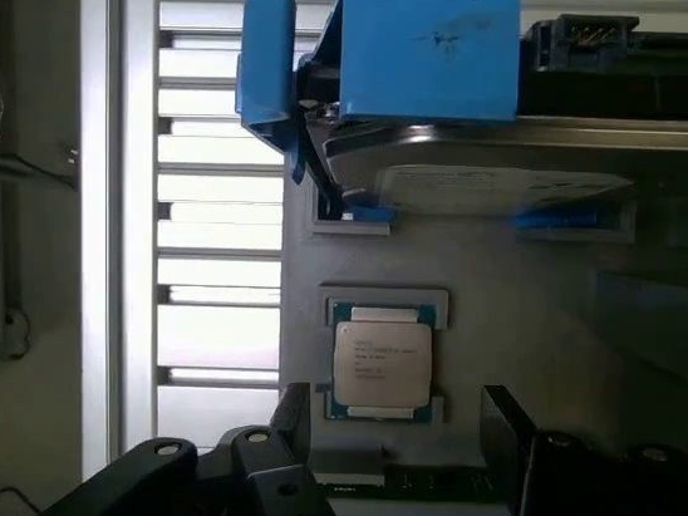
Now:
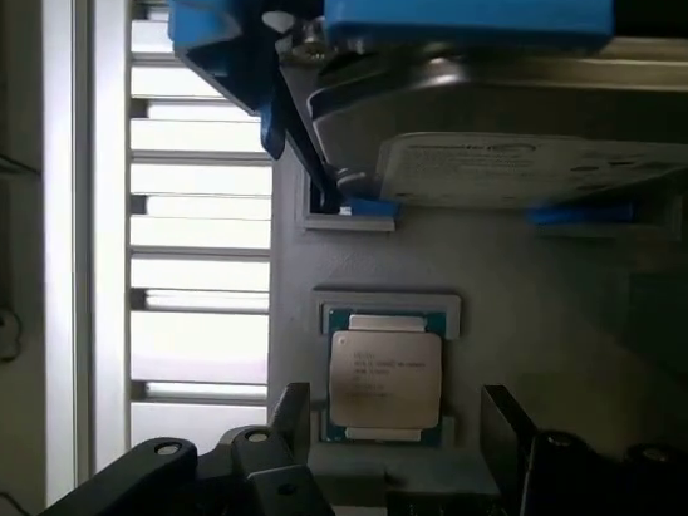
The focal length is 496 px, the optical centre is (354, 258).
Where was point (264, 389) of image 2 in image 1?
[276, 375]
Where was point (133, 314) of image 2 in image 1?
[160, 308]
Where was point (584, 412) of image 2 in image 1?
[558, 393]
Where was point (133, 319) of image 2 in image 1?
[160, 312]
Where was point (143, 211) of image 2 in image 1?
[169, 216]
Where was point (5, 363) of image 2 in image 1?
[14, 360]
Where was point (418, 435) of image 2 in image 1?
[411, 413]
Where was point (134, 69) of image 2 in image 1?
[161, 91]
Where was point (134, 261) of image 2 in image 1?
[161, 261]
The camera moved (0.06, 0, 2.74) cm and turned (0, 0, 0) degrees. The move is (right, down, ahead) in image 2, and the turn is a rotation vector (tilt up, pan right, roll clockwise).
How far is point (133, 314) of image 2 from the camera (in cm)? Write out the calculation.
Match in image 1: (160, 308)
Lens distortion: small
Without the rotation = (160, 308) rotated by (0, 0, 0) degrees = (160, 308)
Disparity in x = 160 - 133 = 27 px
Pixels from centre = 160 - 354 = -194 px
Depth = (focal length * move right - pixels from centre * move ahead) / disparity = (496 * 0.06 - (-194) * 2.74) / 27 = (29.76 - (-531.56)) / 27 = 561.32 / 27 = 20.8 cm
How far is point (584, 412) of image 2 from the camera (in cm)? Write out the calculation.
Match in image 1: (558, 393)
Lens distortion: small
Without the rotation = (558, 393) rotated by (0, 0, 0) degrees = (558, 393)
Disparity in x = 558 - 584 = -26 px
Pixels from centre = 558 - 354 = 204 px
Depth = (focal length * move right - pixels from centre * move ahead) / disparity = (496 * 0.06 - 204 * 2.74) / (-26) = (29.76 - 558.96) / (-26) = -529.2 / (-26) = 20.4 cm
